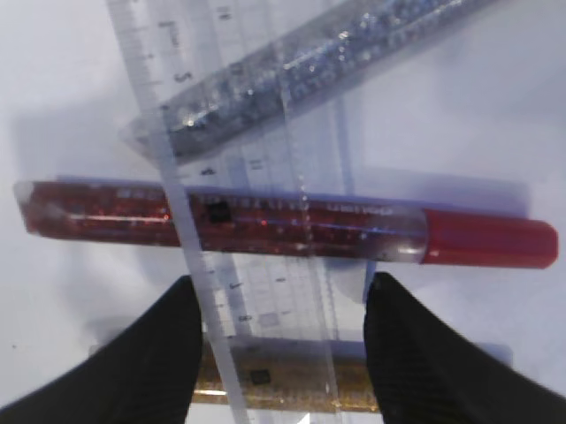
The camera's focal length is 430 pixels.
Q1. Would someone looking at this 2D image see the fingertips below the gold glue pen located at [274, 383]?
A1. no

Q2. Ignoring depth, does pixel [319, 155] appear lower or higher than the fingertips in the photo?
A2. higher

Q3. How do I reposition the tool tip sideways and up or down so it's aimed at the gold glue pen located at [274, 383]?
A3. 0.2 cm to the left and 2.8 cm down

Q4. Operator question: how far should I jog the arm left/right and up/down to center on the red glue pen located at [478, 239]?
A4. 4.8 cm to the right and 2.0 cm up

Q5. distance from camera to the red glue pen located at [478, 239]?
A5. 10.5 cm

